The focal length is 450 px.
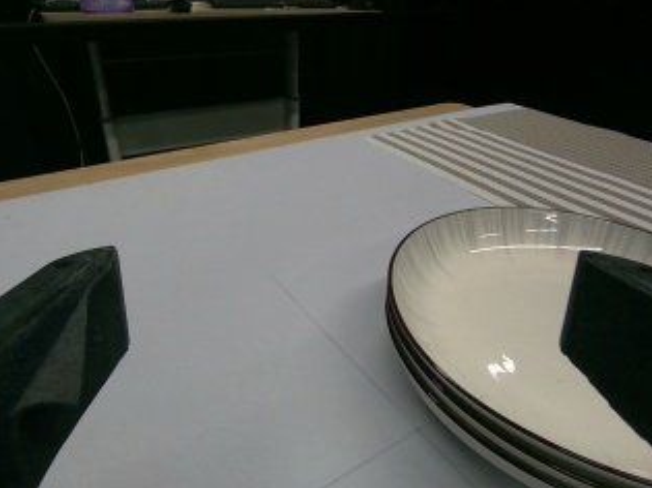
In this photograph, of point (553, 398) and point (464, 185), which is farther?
point (464, 185)

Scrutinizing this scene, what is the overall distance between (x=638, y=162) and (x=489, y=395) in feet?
1.33

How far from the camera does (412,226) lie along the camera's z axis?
359mm

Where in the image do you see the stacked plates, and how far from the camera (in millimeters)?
(526, 336), 248 millimeters

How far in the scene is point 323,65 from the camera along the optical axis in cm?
187.5

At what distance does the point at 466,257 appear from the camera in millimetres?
278

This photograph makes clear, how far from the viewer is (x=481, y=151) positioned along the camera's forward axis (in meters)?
0.50

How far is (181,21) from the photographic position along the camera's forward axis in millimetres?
1089

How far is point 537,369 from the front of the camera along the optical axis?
0.23 m

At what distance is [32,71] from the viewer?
54.11 inches

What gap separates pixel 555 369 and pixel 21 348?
0.24 meters

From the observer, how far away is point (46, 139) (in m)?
1.48

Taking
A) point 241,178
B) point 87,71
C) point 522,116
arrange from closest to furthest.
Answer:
point 241,178, point 522,116, point 87,71

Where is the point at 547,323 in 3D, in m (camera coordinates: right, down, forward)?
(0.123, 0.045, 0.257)

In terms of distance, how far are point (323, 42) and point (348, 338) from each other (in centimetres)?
180.9

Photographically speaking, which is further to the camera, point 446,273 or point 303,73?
point 303,73

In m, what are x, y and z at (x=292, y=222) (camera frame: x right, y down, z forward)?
(-0.027, -0.017, 0.357)

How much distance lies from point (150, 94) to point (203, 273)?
5.002ft
